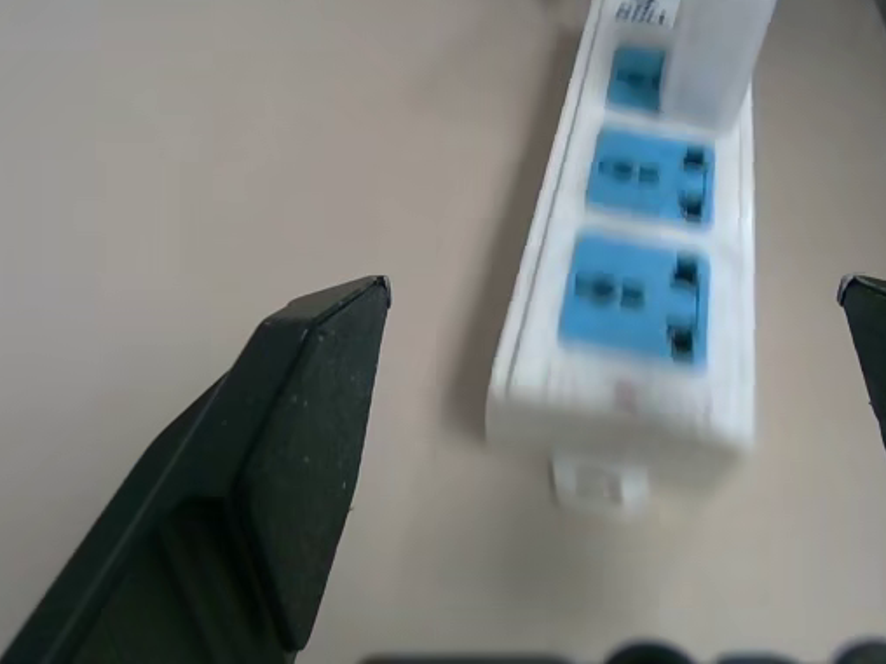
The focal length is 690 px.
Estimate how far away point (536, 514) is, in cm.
15.8
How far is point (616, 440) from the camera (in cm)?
15.2
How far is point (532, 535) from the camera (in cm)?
15.5
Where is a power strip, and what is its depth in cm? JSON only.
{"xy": [623, 366], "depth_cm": 14.8}
